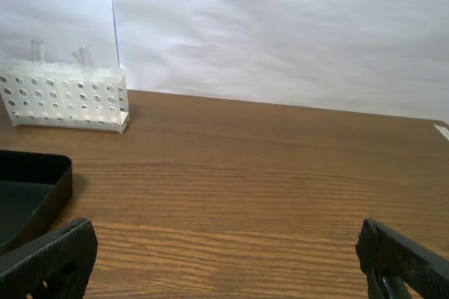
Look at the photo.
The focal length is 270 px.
Q1. Still short of the black tray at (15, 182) after the jaws advance 9.5 cm straight ahead? (Y/N)
A1. Y

Q2. My fingers vs the black tray: how far apart, left to right? In centimetres, please.
A2. 26.6 cm to the left

